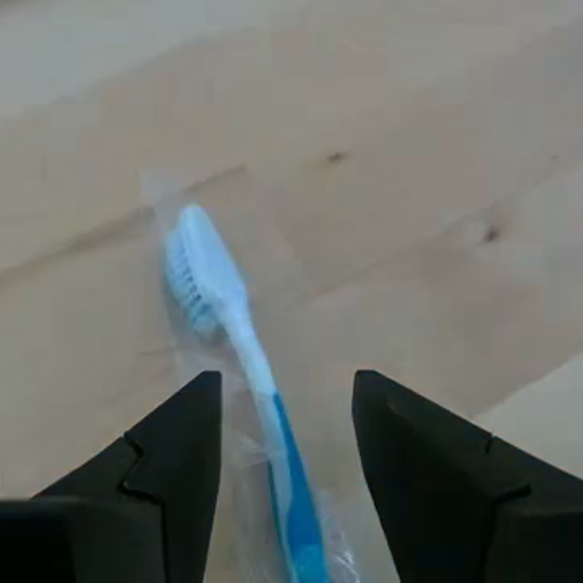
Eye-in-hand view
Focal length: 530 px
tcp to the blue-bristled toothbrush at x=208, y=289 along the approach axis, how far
approx. 23 millimetres

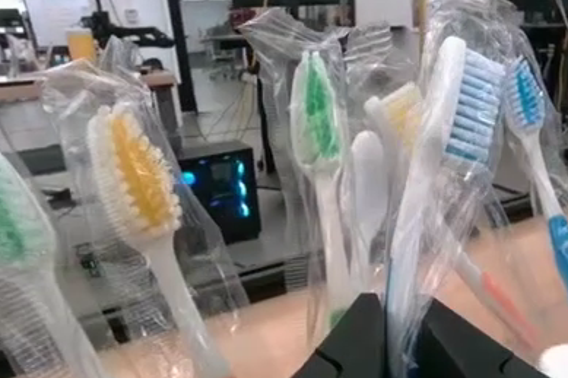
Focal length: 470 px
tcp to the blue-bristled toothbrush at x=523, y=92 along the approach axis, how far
approx. 82 millimetres

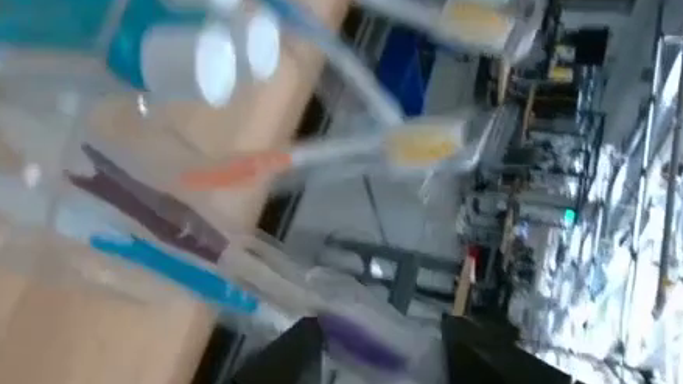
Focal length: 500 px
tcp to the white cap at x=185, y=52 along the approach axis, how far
approx. 66 millimetres

